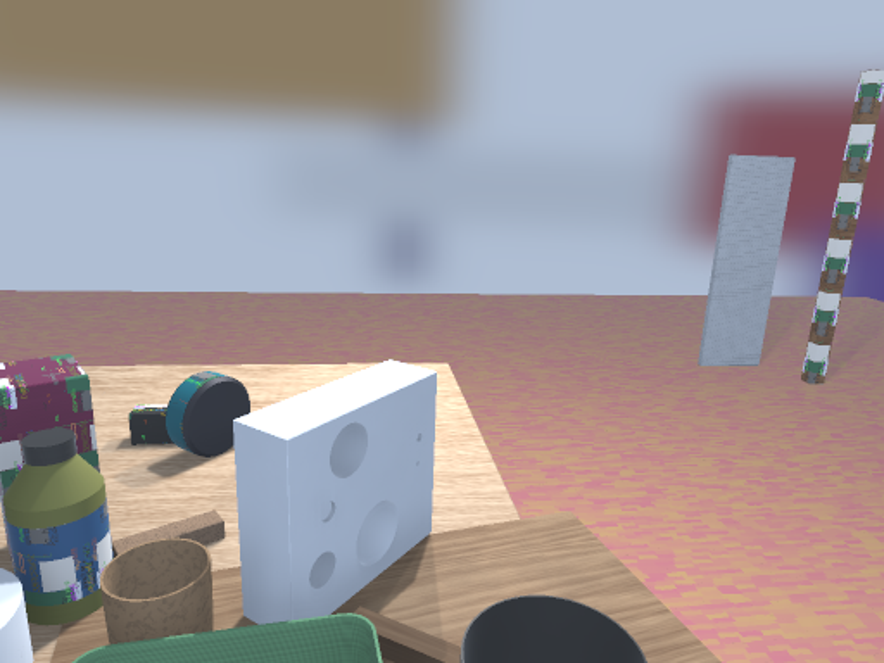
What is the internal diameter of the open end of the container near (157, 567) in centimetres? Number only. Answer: 5.8
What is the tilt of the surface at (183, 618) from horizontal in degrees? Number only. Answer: 88
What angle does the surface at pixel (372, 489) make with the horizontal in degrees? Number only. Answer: 90
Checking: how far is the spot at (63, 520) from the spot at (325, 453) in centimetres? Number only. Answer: 17.3
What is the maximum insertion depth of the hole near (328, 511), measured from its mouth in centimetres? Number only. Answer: 0.3
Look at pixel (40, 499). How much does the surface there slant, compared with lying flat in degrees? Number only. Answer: 56
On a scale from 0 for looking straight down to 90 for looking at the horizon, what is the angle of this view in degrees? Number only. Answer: 75
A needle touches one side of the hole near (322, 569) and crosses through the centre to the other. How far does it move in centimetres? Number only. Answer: 2.5
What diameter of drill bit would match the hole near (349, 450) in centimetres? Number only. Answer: 3.8
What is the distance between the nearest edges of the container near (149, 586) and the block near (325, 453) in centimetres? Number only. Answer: 2.1
